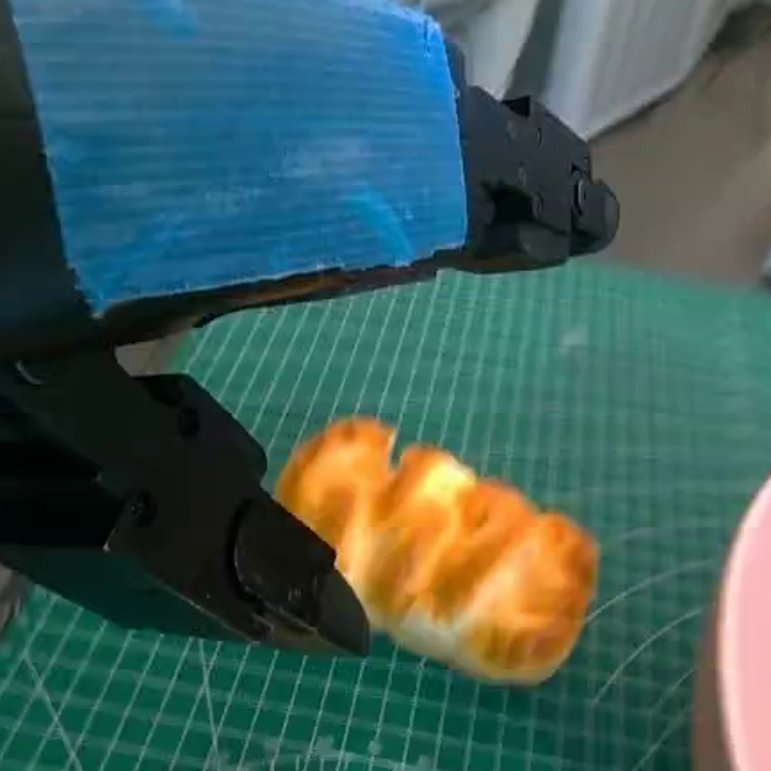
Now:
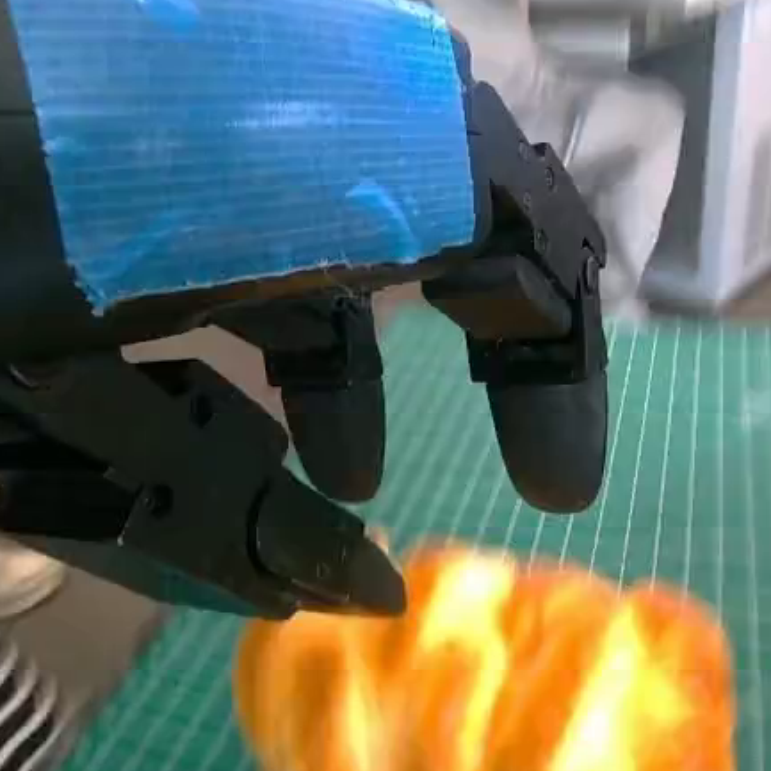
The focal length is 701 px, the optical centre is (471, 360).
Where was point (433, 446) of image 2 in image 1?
[305, 364]
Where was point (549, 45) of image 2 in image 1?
out of view
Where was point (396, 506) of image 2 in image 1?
[275, 421]
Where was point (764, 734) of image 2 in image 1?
hidden
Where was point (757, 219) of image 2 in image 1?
[602, 80]
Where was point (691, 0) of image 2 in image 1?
out of view
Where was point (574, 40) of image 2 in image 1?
out of view
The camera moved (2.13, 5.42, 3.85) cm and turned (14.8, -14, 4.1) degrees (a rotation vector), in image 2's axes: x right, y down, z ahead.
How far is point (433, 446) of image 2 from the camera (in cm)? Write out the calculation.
Match in image 1: (305, 364)
Lens distortion: small
Corrected for the turn = (305, 364) rotated by (-14.8, 14, -4.1) degrees = (485, 554)
Disparity in y = 554 − 446 = 108 px
Pixels from centre = 554 − 360 = 194 px
Depth = (focal length × move down − pixels from centre × move ahead) / disparity = (701 × 5.42 − 194 × 3.85) / 108 = (3799.42 − 746.9) / 108 = 3052.52 / 108 = 28.3 cm
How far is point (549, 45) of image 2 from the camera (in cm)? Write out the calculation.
Match in image 1: out of view, so can't triangulate
Estimated depth ≈ 111.0 cm
